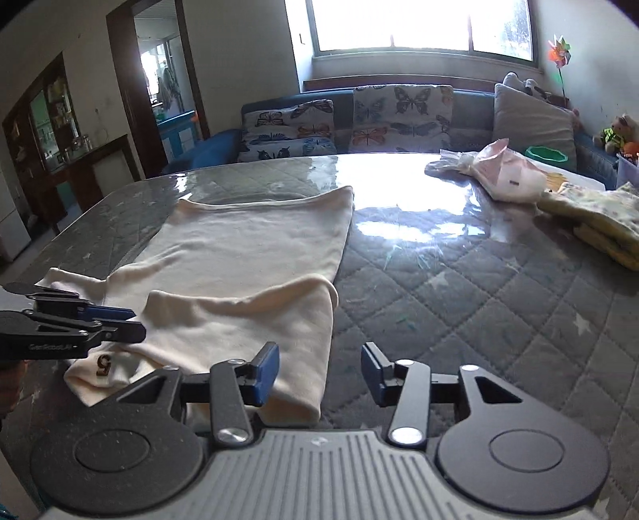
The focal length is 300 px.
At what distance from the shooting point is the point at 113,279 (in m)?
0.295

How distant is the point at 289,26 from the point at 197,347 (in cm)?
213.6

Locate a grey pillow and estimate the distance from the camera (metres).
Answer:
[531,116], 1.241 metres

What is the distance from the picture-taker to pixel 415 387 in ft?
0.262

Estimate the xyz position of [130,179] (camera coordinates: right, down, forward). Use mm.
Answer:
(-1858, -969, 2398)

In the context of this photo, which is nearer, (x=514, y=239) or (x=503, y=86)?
(x=514, y=239)

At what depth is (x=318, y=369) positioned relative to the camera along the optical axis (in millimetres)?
179

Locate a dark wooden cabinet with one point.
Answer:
(52, 132)

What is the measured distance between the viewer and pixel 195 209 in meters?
0.432

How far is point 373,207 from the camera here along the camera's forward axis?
0.366 m

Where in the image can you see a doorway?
(167, 76)

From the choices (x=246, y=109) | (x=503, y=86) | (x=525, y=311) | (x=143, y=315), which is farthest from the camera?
(x=246, y=109)

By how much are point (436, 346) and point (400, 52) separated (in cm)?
256.5

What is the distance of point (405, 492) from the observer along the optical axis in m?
0.038

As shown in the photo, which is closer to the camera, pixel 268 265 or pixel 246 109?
pixel 268 265

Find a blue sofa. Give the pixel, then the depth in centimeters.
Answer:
[224, 140], 163.6 centimeters

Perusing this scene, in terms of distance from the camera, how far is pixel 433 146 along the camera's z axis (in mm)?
1501

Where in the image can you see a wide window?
[419,24]

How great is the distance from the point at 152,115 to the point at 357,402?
120.68 inches

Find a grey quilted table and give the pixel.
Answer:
(459, 300)

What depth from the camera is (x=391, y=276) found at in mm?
259

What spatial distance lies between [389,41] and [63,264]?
2737mm

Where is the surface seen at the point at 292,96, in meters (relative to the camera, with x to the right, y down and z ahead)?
(-0.175, -1.186, 1.690)
